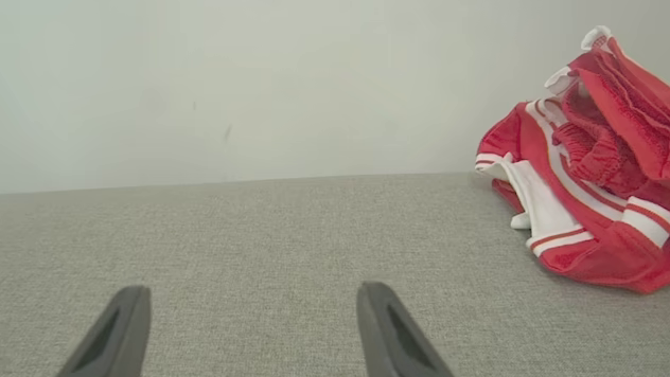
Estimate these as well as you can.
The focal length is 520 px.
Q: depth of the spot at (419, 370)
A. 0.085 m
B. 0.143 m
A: A
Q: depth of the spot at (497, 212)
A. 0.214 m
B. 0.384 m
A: B
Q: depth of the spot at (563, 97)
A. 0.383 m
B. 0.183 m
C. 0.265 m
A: A
